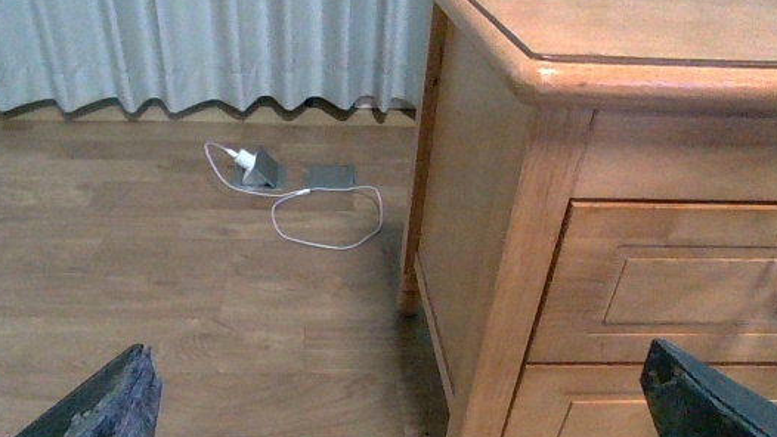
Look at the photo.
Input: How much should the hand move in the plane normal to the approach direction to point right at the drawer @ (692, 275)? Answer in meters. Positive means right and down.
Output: 0.251, 0.159
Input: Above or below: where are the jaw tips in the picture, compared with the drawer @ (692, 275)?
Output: below
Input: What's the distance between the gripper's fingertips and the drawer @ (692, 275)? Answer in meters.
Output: 0.409
